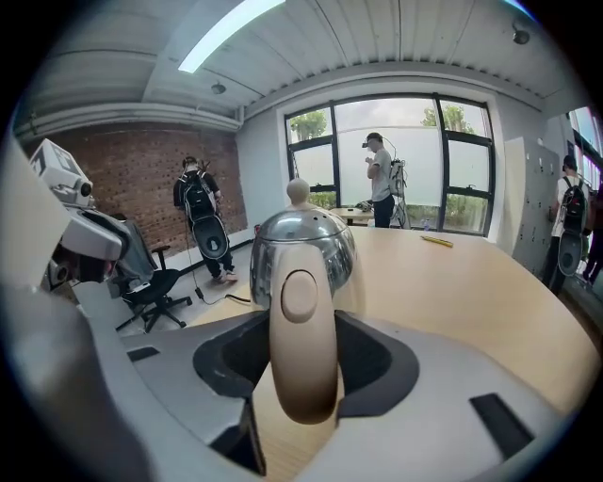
### I want to know how far the spot at pixel (x=386, y=120) is from the spot at pixel (x=236, y=145). I need it in meters. Digits only.
2.83

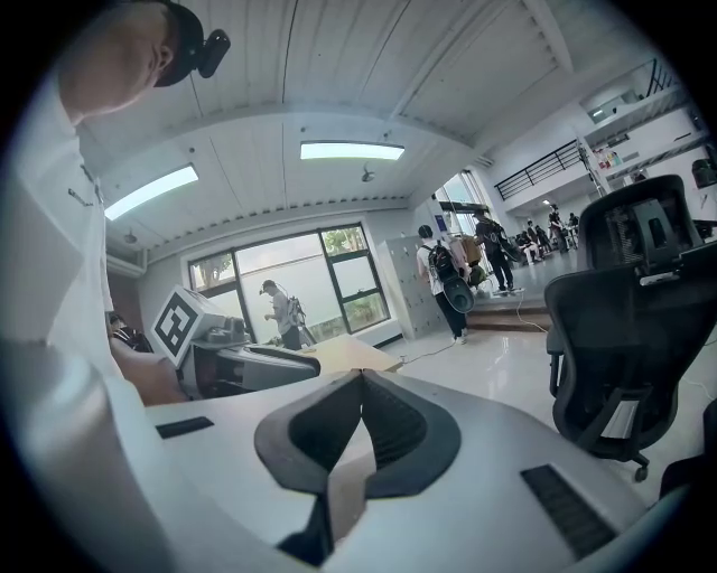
### I want to know how far the spot at pixel (x=332, y=261) is from the spot at pixel (x=422, y=303). I need it in meters. Digits only.
1.88

